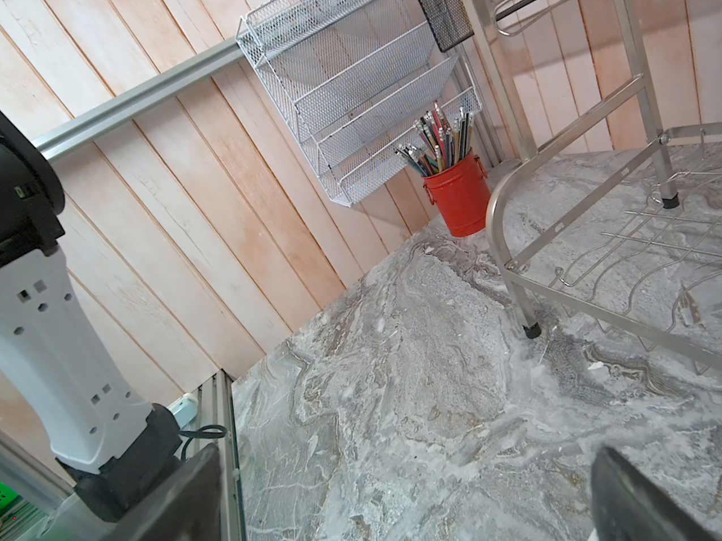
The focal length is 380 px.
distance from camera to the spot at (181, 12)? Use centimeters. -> 64.0 cm
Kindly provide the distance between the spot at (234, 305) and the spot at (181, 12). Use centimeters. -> 47.2 cm
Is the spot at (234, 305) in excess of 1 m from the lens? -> no
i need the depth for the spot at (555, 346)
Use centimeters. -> 35.1 cm
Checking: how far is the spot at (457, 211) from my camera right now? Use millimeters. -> 617 mm
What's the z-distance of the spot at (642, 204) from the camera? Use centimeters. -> 43.6 cm
